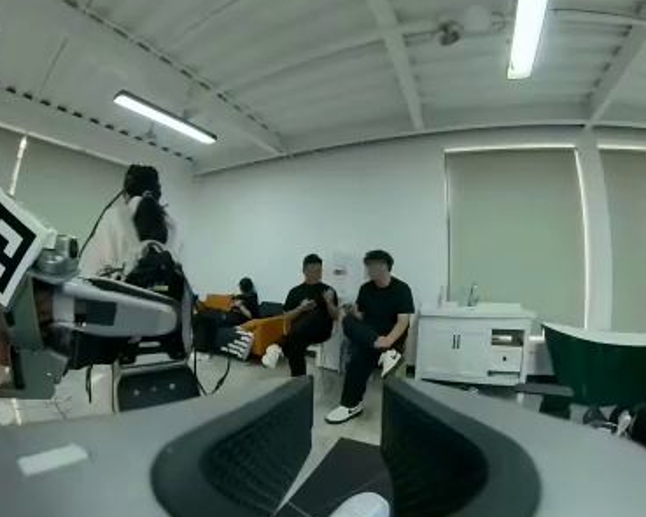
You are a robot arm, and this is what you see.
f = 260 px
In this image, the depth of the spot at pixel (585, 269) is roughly 1.95 m.
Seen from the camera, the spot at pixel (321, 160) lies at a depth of 3.24 m.
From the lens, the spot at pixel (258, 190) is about 3.65 m away.
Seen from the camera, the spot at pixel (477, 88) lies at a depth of 1.95 m.
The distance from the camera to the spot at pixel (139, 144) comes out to 3.34 m.
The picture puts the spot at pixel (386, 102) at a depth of 2.37 m.
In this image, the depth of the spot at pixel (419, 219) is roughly 2.72 m.
